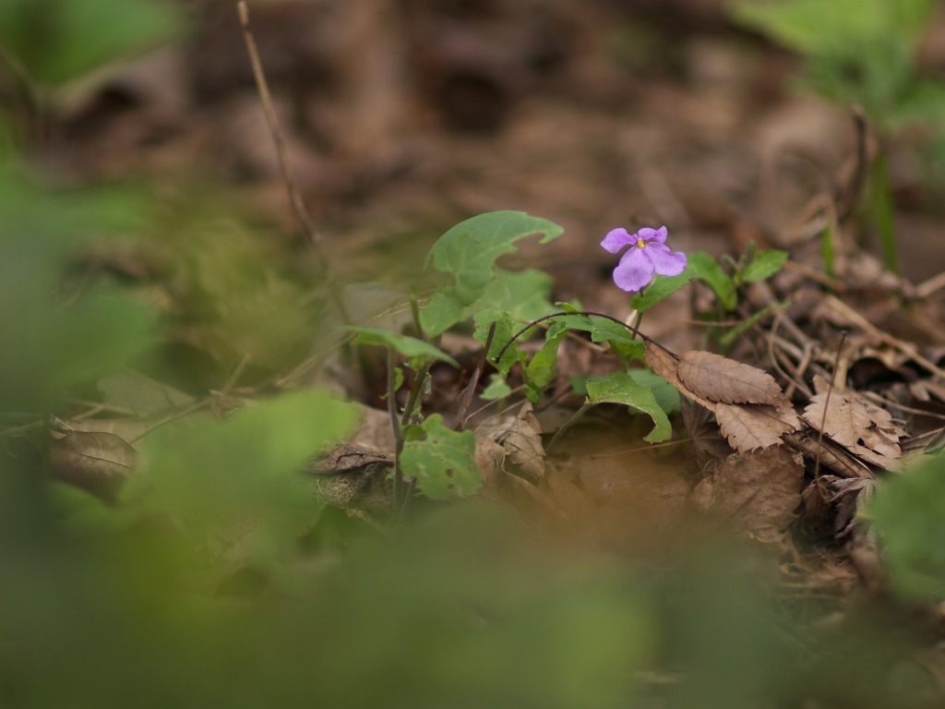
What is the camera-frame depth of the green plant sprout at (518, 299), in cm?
96.2
